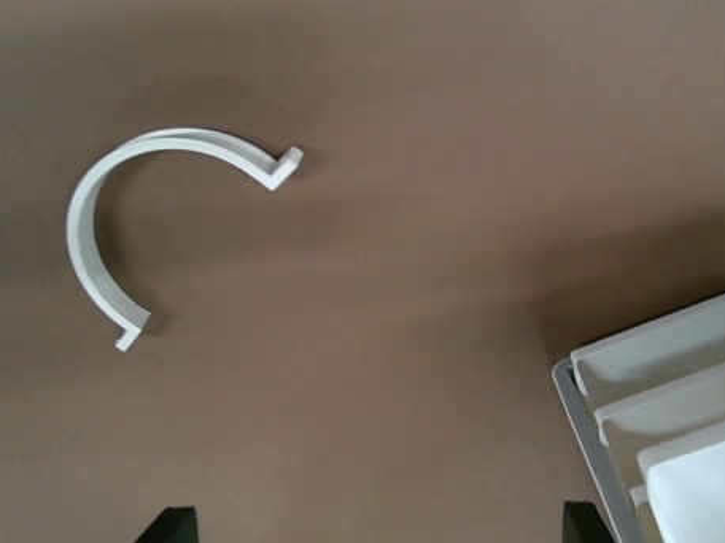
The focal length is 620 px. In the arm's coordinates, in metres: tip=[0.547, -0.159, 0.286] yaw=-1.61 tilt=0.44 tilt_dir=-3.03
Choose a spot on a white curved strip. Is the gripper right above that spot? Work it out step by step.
White curved strip: at (271, 172)
Where the gripper would land: (375, 161)
Gap right in the image: about -0.066 m
Gap up in the image: about 0.001 m
Image right, in the arm's axes = (cos(yaw), sin(yaw)) = (cos(-1.61), sin(-1.61)) = (-0.039, -0.999)
Image up, in the arm's axes = (-sin(yaw), cos(yaw)) = (0.999, -0.039)
Move = gap right * image right + gap up * image up = -0.066 * (-0.039, -0.999) + 0.001 * (0.999, -0.039) = (0.004, 0.066) m
Target = tip + move = (0.547, -0.159) + (0.004, 0.066) = (0.551, -0.093) m
Distance to move = sqrt(0.004^2 + 0.066^2) = 0.066 m
Lined up (within 0.02 m)? 0.066 >= 0.02, so no
